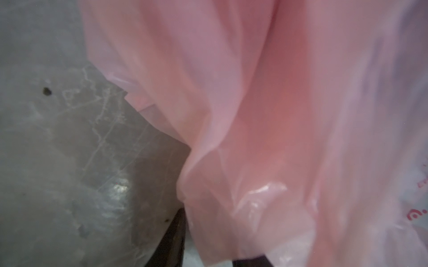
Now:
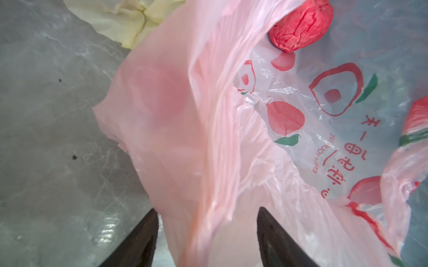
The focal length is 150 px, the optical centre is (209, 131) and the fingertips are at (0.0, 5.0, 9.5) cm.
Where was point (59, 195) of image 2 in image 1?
[23, 153]
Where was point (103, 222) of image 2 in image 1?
[98, 205]
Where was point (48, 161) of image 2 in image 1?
[1, 90]
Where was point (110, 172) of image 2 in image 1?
[110, 128]
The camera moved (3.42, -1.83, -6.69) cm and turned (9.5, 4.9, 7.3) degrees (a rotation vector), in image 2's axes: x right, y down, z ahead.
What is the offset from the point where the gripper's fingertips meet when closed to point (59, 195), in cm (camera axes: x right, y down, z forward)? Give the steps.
Match in image 1: (23, 153)
Lens distortion: small
Without the rotation = (23, 153) rotated by (-9.5, -4.9, -7.3) degrees = (-19, 213)
Disparity in x = -19 − 59 = -78 px
Pixels from centre = -19 − 209 = -228 px
Depth = (focal length × move right − pixels from centre × move ahead) / disparity = (150 × 3.42 − (-228) × (-6.69)) / (-78) = (513 − 1525.32) / (-78) = -1012.32 / (-78) = 13.0 cm
Right of the camera ≈ -13.1 cm
Down from the camera ≈ 5.3 cm
Offset = (right, down, depth) − fingertips = (-13.1, 5.3, 13.0) − (0.0, 5.0, 9.5) = (-13.1, 0.3, 3.5) cm
Is that point where the fingertips would close? no
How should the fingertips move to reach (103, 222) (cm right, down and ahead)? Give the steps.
Match in image 1: (98, 205)
Lens distortion: small
Without the rotation = (98, 205) rotated by (-9.5, -4.9, -7.3) degrees = (76, 264)
Disparity in y = 264 − 222 = 42 px
Pixels from centre = 264 − 131 = 133 px
Depth = (focal length × move down − pixels from centre × move ahead) / disparity = (150 × (-1.83) − 133 × (-6.69)) / 42 = (-274.5 − (-889.77)) / 42 = 615.27 / 42 = 14.6 cm
Right of the camera ≈ -10.3 cm
Down from the camera ≈ 8.3 cm
Offset = (right, down, depth) − fingertips = (-10.3, 8.3, 14.6) − (0.0, 5.0, 9.5) = (-10.3, 3.3, 5.1) cm
Is that point where the fingertips would close? no
